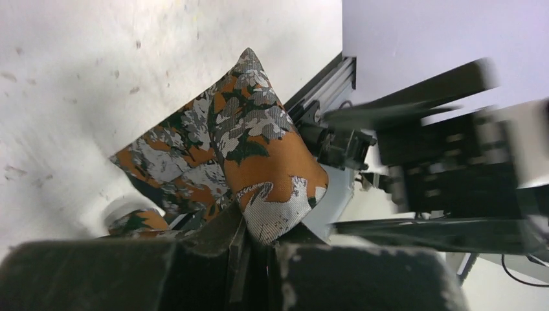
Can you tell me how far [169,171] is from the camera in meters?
0.216

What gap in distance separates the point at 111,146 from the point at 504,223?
0.335 metres

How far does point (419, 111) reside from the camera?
0.215m

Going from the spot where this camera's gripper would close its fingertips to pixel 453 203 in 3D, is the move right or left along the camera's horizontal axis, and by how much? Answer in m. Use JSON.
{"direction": "right", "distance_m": 0.145}

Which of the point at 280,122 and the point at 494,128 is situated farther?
the point at 494,128

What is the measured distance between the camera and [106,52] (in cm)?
25.5

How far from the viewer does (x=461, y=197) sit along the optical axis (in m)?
0.211

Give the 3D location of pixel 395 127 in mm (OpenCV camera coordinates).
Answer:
(109, -28, 249)

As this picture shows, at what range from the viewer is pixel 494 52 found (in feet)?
1.818

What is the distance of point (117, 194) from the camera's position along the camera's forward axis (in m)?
0.301

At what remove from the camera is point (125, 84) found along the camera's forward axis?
0.910 ft

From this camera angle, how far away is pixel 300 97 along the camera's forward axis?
571mm

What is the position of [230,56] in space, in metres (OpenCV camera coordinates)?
(-0.058, -0.139, 0.381)

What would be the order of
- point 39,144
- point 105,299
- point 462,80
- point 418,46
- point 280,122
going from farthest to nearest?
point 418,46 > point 39,144 > point 462,80 > point 280,122 > point 105,299

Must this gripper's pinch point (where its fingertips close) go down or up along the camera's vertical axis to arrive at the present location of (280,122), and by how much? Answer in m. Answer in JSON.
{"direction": "up", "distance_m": 0.031}

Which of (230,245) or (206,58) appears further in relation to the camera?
(206,58)

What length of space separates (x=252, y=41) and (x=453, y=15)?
0.432 meters

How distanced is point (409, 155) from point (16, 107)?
1.047ft

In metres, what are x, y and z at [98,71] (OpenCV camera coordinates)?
(-0.160, -0.080, 0.253)

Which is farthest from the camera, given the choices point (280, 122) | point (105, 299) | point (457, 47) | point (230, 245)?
point (457, 47)

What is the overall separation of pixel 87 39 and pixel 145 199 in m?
0.178

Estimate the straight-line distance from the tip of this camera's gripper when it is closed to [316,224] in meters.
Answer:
0.753

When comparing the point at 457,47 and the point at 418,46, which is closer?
the point at 457,47

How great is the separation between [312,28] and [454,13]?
0.952ft

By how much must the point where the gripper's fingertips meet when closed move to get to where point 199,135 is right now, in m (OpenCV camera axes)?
(-0.041, -0.032, 0.027)

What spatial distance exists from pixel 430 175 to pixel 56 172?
32.5 centimetres

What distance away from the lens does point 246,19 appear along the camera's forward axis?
38.7 centimetres
